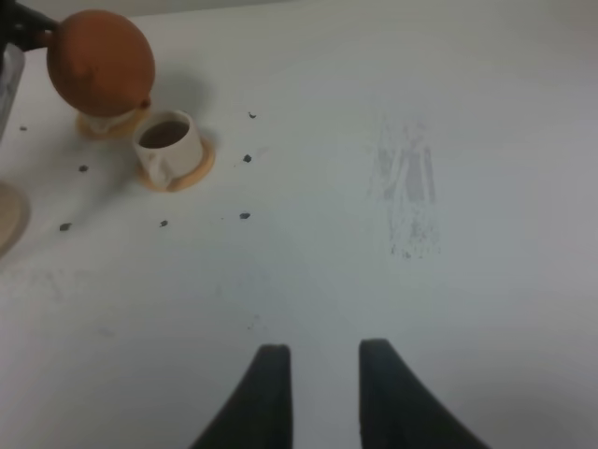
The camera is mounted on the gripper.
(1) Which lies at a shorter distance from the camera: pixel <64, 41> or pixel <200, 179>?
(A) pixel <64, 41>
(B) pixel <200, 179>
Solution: (A) pixel <64, 41>
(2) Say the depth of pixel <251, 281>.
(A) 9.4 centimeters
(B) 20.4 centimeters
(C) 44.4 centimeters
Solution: (C) 44.4 centimeters
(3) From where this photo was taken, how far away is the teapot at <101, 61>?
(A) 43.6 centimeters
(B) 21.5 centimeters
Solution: (A) 43.6 centimeters
